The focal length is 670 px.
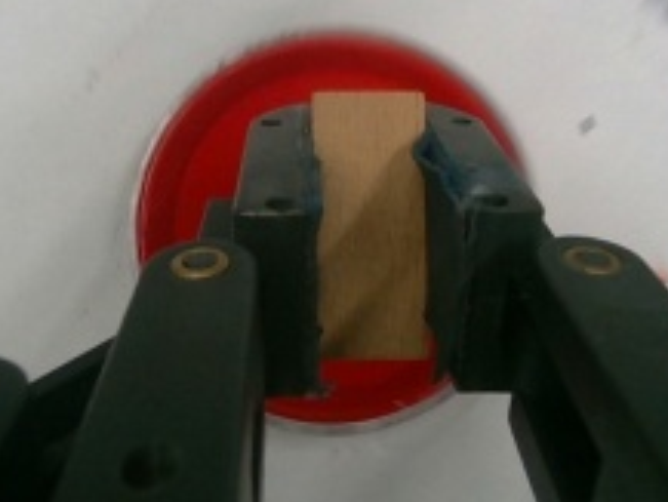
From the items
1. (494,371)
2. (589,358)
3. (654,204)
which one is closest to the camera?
(589,358)

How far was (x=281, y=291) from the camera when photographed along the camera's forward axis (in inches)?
3.24

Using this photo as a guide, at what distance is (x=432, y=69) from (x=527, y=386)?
0.231 ft

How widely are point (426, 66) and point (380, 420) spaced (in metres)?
0.073

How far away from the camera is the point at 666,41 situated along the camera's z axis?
0.143 metres

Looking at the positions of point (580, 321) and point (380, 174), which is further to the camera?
point (380, 174)

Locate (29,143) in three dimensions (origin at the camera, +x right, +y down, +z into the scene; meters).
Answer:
(-0.069, -0.024, 0.148)

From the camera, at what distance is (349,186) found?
0.322 ft

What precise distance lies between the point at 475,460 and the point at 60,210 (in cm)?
10.4

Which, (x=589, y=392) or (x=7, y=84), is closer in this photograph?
(x=589, y=392)

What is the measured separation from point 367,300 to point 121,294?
0.068 metres

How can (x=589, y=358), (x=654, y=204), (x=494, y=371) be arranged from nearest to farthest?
(x=589, y=358), (x=494, y=371), (x=654, y=204)

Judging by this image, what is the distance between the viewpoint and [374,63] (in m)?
0.132

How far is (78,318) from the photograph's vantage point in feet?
0.479

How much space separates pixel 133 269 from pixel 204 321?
8.4 centimetres

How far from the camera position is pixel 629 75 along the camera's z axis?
0.469 ft

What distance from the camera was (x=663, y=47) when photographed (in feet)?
0.469

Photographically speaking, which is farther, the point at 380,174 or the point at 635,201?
the point at 635,201

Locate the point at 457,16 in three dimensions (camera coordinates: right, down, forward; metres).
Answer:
(0.027, -0.052, 0.145)

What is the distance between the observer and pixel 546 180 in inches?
5.62

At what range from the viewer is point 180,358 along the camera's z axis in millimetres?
63

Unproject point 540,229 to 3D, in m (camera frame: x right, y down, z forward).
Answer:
(0.025, -0.003, 0.082)

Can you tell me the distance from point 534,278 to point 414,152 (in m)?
0.028
